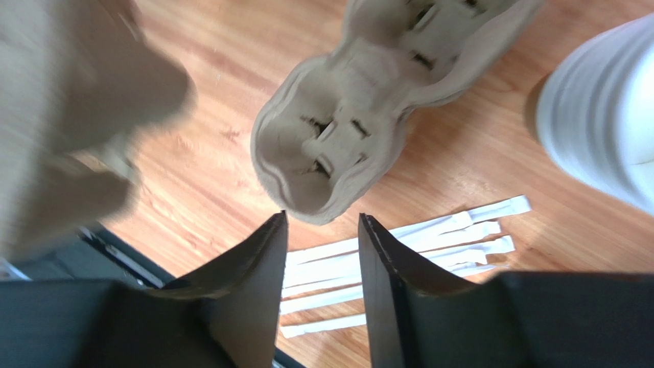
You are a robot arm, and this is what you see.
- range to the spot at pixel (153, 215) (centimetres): 40.6
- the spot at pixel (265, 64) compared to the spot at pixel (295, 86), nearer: spot at pixel (295, 86)
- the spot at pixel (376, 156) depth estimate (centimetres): 20.6
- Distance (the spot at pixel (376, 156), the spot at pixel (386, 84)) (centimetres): 4.5
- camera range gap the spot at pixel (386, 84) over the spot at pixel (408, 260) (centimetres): 11.5
